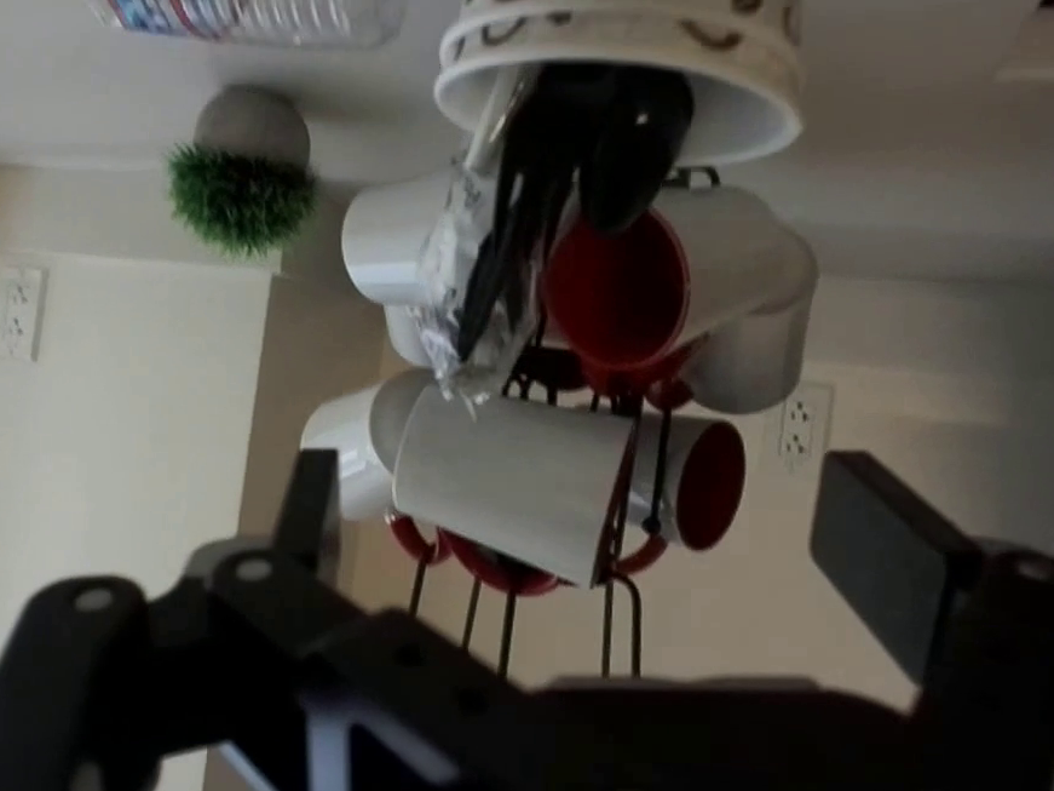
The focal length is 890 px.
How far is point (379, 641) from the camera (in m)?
0.092
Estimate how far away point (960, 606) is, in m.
0.100
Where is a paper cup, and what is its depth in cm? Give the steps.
Position in the image: (632, 3)
Edge pixels: (439, 47), (799, 47)
Size in the image = 799 − 439 = 360 px
Real size ≈ 7.8 cm
Distance = focal length × real size ÷ size in the image = 890 × 7.8 ÷ 360 = 19.3 cm
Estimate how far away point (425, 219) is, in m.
0.496
